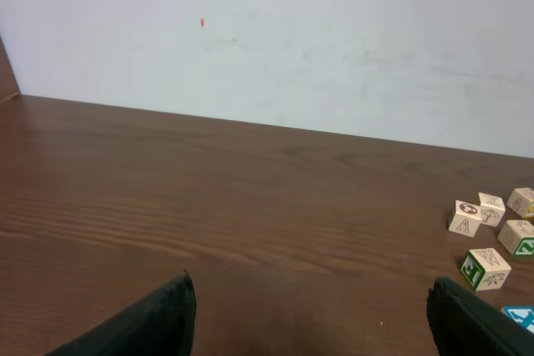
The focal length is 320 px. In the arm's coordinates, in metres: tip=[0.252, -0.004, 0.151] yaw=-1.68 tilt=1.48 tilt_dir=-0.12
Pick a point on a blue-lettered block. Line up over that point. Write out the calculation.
Blue-lettered block: pixel (525, 315)
Going straight down, the gripper lands: below the picture
Error right in the picture ≈ 0.195 m
Error up in the picture ≈ 0.104 m
Picture right, in the arm's axes = (cos(yaw), sin(yaw)) = (cos(-1.68), sin(-1.68)) = (-0.109, -0.994)
Picture up, in the arm's axes = (-sin(yaw), cos(yaw)) = (0.994, -0.109)
Move = error right · picture right + error up · picture up = 0.195 · (-0.109, -0.994) + 0.104 · (0.994, -0.109) = (0.082, -0.205) m
New position = tip + move = (0.252, -0.004) + (0.082, -0.205) = (0.334, -0.209) m
Distance to move = √(0.082² + (-0.205)²) = 0.221 m
Lined up already (within 0.02 m)? 0.221 ≥ 0.02, so no
